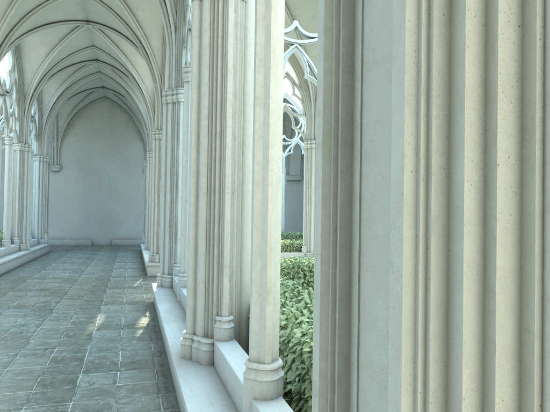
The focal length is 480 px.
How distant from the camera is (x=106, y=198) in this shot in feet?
82.1

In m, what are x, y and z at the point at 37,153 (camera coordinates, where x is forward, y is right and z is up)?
(19.65, -9.79, 2.16)

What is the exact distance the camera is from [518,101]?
0.85 meters

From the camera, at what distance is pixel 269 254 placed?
9.91ft

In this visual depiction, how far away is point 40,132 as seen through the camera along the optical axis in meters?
19.7

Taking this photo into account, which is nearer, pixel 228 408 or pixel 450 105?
pixel 450 105

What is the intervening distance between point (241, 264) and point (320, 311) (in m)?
3.37

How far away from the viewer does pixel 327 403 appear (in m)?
1.28

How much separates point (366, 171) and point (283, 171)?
22.2 m

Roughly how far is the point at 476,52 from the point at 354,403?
90cm

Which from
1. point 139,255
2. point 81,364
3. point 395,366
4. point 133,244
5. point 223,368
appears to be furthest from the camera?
point 133,244

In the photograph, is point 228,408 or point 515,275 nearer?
point 515,275

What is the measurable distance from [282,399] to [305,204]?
11.9 metres

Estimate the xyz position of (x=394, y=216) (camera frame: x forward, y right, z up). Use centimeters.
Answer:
(93, 23, -2)

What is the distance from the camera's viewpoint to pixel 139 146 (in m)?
25.5

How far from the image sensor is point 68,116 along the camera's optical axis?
23946 mm

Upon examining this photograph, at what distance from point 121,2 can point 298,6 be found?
4.66m

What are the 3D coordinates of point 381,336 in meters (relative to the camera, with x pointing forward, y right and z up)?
(1.13, 0.25, -0.31)

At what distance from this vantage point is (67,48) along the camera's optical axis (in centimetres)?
1643

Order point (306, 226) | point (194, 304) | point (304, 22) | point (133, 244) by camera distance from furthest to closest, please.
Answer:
point (133, 244)
point (306, 226)
point (304, 22)
point (194, 304)

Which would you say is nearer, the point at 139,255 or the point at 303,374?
the point at 303,374

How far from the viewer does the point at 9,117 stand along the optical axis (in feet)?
49.4

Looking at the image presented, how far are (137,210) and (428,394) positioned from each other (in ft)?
84.5
